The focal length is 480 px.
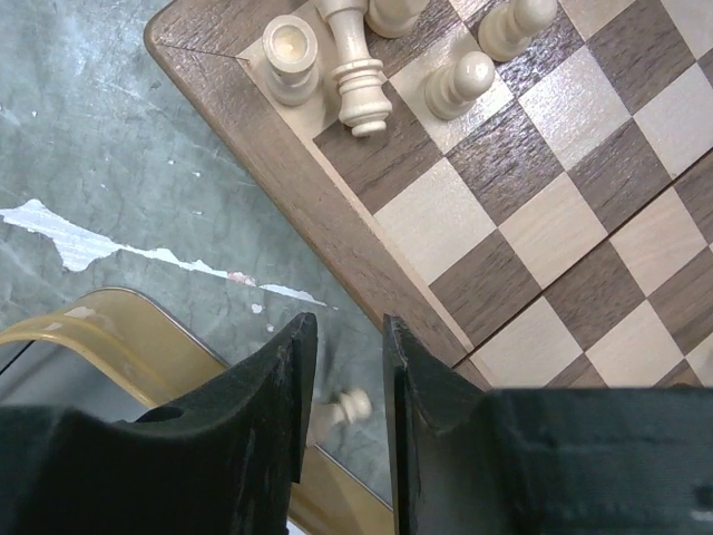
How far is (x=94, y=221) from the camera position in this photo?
168 mm

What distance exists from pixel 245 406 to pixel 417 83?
116 mm

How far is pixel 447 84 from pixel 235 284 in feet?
0.327

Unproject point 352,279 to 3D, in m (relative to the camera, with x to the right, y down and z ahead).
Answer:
(-0.001, 0.004, 0.157)

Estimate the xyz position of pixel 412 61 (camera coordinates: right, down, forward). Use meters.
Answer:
(0.018, -0.065, 0.151)

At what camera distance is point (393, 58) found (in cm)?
15.0

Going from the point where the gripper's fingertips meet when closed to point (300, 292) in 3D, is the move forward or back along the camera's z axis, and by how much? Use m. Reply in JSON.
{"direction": "forward", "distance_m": 0.031}

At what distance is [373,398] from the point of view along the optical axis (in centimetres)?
19.0

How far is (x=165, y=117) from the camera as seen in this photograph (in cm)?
16.7

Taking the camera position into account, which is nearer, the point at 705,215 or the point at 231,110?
the point at 231,110

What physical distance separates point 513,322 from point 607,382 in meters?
0.045

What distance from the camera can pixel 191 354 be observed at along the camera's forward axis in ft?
0.524

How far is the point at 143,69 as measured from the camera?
0.164 metres

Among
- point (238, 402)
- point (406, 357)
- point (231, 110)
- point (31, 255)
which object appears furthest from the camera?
point (31, 255)

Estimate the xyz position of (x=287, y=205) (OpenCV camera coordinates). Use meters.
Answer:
(-0.021, -0.019, 0.151)

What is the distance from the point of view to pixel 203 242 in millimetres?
174

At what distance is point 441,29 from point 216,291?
0.384ft

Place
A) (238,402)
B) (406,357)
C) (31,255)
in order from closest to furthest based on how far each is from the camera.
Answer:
(238,402)
(406,357)
(31,255)

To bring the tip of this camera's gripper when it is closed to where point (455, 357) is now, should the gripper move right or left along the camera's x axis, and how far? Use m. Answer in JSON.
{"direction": "right", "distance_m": 0.036}

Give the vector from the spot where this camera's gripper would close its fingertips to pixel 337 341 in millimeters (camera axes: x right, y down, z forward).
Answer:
(-5, 10, 36)

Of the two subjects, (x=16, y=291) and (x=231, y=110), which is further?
(x=16, y=291)

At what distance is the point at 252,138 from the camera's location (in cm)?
14.8

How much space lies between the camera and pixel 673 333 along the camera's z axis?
0.176m

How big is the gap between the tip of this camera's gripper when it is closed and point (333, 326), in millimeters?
35

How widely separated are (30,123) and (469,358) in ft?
0.549

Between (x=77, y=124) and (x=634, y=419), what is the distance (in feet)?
0.599
